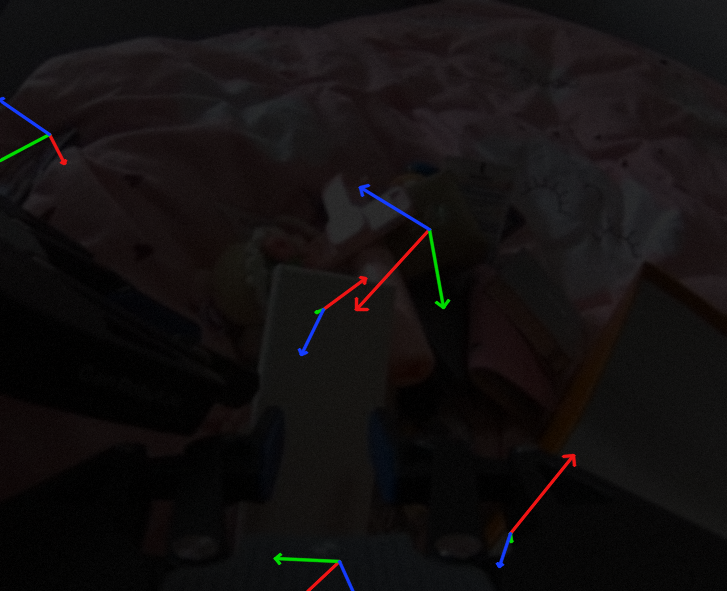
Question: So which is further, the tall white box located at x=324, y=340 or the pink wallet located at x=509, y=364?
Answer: The pink wallet.

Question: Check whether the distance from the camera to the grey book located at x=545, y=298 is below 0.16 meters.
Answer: Nope.

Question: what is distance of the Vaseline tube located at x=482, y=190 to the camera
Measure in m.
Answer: Approximately 0.328 meters.

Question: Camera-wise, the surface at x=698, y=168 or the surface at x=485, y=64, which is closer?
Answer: The surface at x=698, y=168.

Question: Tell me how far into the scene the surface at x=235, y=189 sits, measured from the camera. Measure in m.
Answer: Approximately 0.291 meters.

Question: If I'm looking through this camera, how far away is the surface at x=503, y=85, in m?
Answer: Approximately 0.638 meters.

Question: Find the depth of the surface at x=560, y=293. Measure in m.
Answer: Approximately 0.339 meters.

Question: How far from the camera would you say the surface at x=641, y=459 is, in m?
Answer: Approximately 0.263 meters.

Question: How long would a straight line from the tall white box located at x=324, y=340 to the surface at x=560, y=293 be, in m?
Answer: Approximately 0.225 meters.

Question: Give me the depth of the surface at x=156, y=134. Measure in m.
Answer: Approximately 0.266 meters.

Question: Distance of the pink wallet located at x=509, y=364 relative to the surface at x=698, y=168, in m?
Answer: Approximately 0.523 meters.

